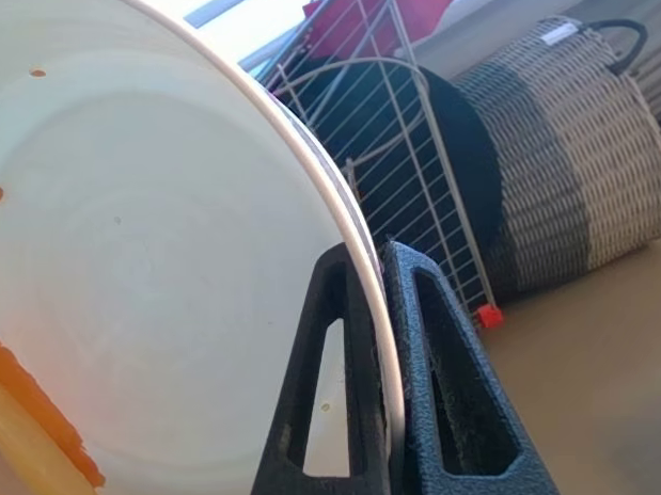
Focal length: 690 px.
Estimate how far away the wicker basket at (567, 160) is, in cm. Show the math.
True size ≈ 40.0 cm
Edge pixels: (540, 24), (590, 269)
Size in pixels = sqrt((590 - 540)^2 + (269 - 24)^2) = 250 px
Depth = focal length * true size / size in pixels = 690 * 40.0 / 250 = 110.4 cm
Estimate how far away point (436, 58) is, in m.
1.13
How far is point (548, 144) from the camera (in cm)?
101.3
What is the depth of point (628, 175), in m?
1.02
